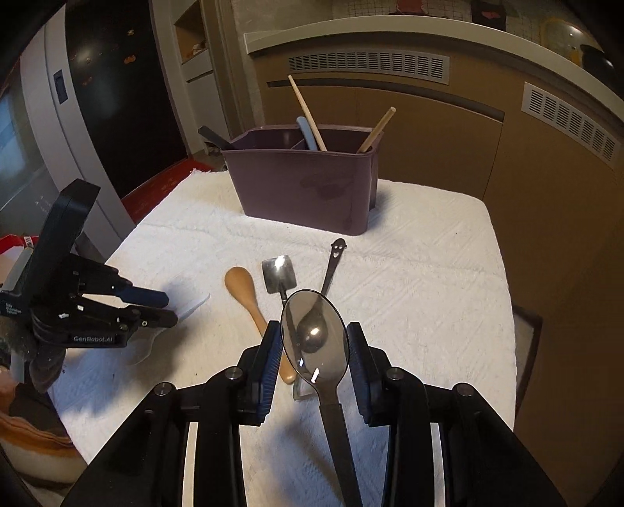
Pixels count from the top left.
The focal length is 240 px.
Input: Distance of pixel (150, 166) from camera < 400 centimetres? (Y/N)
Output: Y
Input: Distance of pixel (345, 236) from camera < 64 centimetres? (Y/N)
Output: Y
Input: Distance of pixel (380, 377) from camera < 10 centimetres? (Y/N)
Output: Y
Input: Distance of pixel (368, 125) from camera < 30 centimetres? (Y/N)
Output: N
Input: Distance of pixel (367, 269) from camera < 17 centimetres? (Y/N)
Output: N
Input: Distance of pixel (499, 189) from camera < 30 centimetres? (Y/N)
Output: N
